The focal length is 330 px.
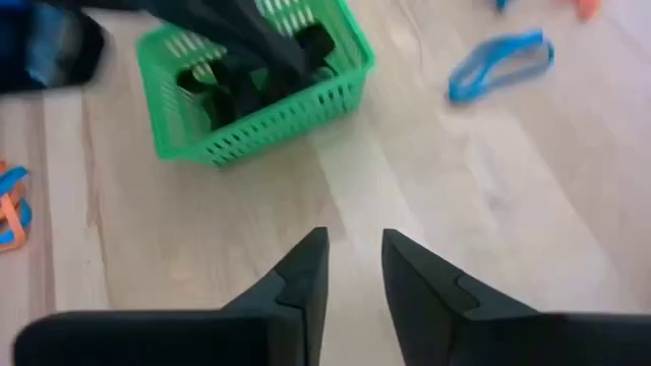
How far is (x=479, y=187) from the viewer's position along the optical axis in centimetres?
22.0

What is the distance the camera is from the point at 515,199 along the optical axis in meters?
0.213

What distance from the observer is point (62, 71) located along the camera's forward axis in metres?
0.157

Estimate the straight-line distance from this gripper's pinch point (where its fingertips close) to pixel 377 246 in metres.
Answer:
0.117

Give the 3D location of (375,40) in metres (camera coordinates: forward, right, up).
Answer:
(0.271, 0.039, 0.120)

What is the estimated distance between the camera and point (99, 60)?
0.570ft

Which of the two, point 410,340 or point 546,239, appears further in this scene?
point 546,239

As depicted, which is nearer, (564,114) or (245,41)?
(245,41)

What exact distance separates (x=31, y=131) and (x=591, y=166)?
18.55 inches

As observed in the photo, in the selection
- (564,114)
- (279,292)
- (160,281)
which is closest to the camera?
(279,292)

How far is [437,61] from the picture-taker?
254mm

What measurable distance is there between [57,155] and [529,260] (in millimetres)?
393

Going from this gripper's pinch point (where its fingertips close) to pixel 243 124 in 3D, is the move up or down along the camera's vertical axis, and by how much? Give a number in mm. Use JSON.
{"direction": "up", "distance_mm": 56}

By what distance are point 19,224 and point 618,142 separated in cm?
45.6

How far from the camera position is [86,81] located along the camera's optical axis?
0.173m

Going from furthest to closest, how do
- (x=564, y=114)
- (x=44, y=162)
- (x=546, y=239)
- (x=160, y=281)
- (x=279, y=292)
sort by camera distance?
(x=44, y=162) → (x=160, y=281) → (x=564, y=114) → (x=546, y=239) → (x=279, y=292)

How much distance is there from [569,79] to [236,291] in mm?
278

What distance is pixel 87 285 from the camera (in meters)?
0.255

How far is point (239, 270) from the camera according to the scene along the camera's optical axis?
0.771 ft

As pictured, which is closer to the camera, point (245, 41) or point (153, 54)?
point (245, 41)

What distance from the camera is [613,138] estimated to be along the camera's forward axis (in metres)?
0.212

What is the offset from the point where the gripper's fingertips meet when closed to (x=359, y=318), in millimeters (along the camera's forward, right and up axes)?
(101, 10, -67)

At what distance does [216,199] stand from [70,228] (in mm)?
133

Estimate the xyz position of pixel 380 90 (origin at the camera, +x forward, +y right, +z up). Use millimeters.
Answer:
(256, 41, 73)

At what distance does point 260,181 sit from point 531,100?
20.5 centimetres

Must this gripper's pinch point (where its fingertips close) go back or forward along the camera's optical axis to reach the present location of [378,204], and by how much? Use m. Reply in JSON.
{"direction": "forward", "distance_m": 0.120}

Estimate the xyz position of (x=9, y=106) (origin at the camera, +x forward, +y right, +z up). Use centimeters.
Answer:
(33.3, -32.5, 8.0)
